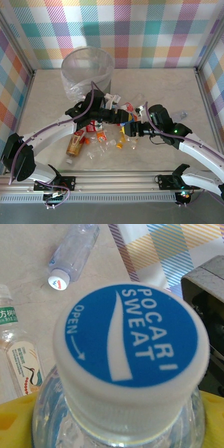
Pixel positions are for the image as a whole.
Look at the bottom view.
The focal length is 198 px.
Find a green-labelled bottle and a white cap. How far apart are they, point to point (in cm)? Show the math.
Green-labelled bottle: pixel (6, 341), depth ≈ 21.6 cm
White cap: pixel (59, 280), depth ≈ 31.9 cm
Gap across the image ≈ 9.7 cm
Depth gap = 31.9 - 21.6 = 10.3 cm
Distance = √(gap across the image² + depth gap²) = √(9.7² + 10.3²) = 14.1 cm
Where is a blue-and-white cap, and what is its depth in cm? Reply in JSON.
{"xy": [129, 340], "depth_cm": 5.4}
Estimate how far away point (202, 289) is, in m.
0.092
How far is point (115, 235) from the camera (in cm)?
62.6
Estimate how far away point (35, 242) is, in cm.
33.5
